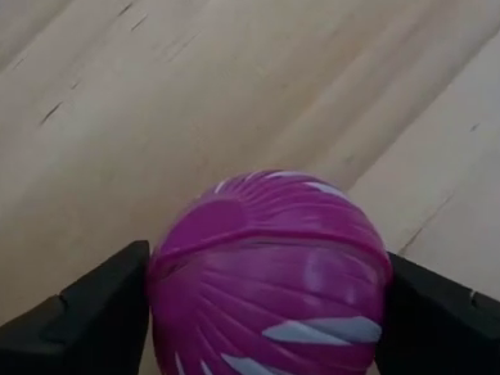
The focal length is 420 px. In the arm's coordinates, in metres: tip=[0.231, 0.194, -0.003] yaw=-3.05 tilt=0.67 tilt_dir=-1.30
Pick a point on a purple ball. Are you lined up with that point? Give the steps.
Purple ball: at (269, 270)
Going straight down, the gripper lands at: (251, 263)
Error right in the picture ≈ 0.006 m
Error up in the picture ≈ -0.006 m
Picture right, in the arm's axes = (cos(yaw), sin(yaw)) = (cos(-3.05), sin(-3.05)) = (-0.996, -0.091)
Picture up, in the arm's axes = (-sin(yaw), cos(yaw)) = (0.091, -0.996)
Move = error right × picture right + error up × picture up = 0.006 × (-0.996, -0.091) + (-0.006) × (0.091, -0.996) = (-0.007, 0.005) m
Target = tip + move = (0.231, 0.194) + (-0.007, 0.005) = (0.224, 0.199) m
Length of the move = √((-0.007)² + 0.005²) = 0.009 m
Lined up (within 0.02 m)? 0.009 < 0.02, so yes
